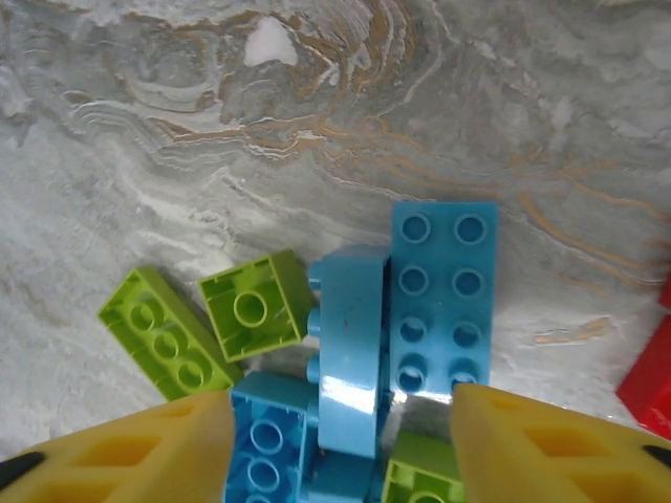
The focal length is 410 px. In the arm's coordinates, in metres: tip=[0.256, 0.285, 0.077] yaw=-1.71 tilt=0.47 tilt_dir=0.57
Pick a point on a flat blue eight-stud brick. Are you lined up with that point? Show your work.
Flat blue eight-stud brick: pixel (440, 304)
Where the gripper would land: (373, 359)
Offset right in the image ≈ 0.019 m
Offset up in the image ≈ 0.015 m
Image right, in the arm's axes = (cos(yaw), sin(yaw)) = (cos(-1.71), sin(-1.71)) = (-0.139, -0.990)
Image up, in the arm's axes = (-sin(yaw), cos(yaw)) = (0.990, -0.139)
Move = offset right × image right + offset up × image up = 0.019 × (-0.139, -0.990) + 0.015 × (0.990, -0.139) = (0.012, -0.021) m
Goal = tip + move = (0.256, 0.285) + (0.012, -0.021) = (0.268, 0.264) m
Length of the move = √(0.012² + (-0.021)²) = 0.024 m
Lined up (within 0.02 m)? 0.024 ≥ 0.02, so no
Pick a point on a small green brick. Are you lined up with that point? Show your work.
Small green brick: pixel (252, 304)
Where the gripper would land: (373, 359)
Offset right in the image ≈ -0.048 m
Offset up in the image ≈ 0.011 m
Image right, in the arm's axes = (cos(yaw), sin(yaw)) = (cos(-1.71), sin(-1.71)) = (-0.139, -0.990)
Image up, in the arm's axes = (-sin(yaw), cos(yaw)) = (0.990, -0.139)
Move = offset right × image right + offset up × image up = -0.048 × (-0.139, -0.990) + 0.011 × (0.990, -0.139) = (0.018, 0.046) m
Goal = tip + move = (0.256, 0.285) + (0.018, 0.046) = (0.274, 0.331) m
Length of the move = √(0.018² + 0.046²) = 0.049 m
Lined up (within 0.02 m)? 0.049 ≥ 0.02, so no
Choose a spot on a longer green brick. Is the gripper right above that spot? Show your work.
Longer green brick: pixel (168, 335)
Where the gripper would land: (373, 359)
Offset right in the image ≈ -0.095 m
Offset up in the image ≈ -0.006 m, after correcting for the viewing angle (in raw pixels, the point is above the landing spot)
Image right, in the arm's axes = (cos(yaw), sin(yaw)) = (cos(-1.71), sin(-1.71)) = (-0.139, -0.990)
Image up, in the arm's axes = (-sin(yaw), cos(yaw)) = (0.990, -0.139)
Move = offset right × image right + offset up × image up = -0.095 × (-0.139, -0.990) + (-0.006) × (0.990, -0.139) = (0.007, 0.095) m
Goal = tip + move = (0.256, 0.285) + (0.007, 0.095) = (0.263, 0.380) m
Length of the move = √(0.007² + 0.095²) = 0.095 m
Lined up (within 0.02 m)? 0.095 ≥ 0.02, so no
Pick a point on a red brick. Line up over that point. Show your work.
Red brick: pixel (650, 383)
Where the gripper would land: (373, 359)
Offset right in the image ≈ 0.079 m
Offset up in the image ≈ -0.008 m
Image right, in the arm's axes = (cos(yaw), sin(yaw)) = (cos(-1.71), sin(-1.71)) = (-0.139, -0.990)
Image up, in the arm's axes = (-sin(yaw), cos(yaw)) = (0.990, -0.139)
Move = offset right × image right + offset up × image up = 0.079 × (-0.139, -0.990) + (-0.008) × (0.990, -0.139) = (-0.019, -0.077) m
Goal = tip + move = (0.256, 0.285) + (-0.019, -0.077) = (0.237, 0.208) m
Length of the move = √((-0.019)² + (-0.077)²) = 0.079 m
Lined up before moving (within 0.02 m)? 0.079 ≥ 0.02, so no
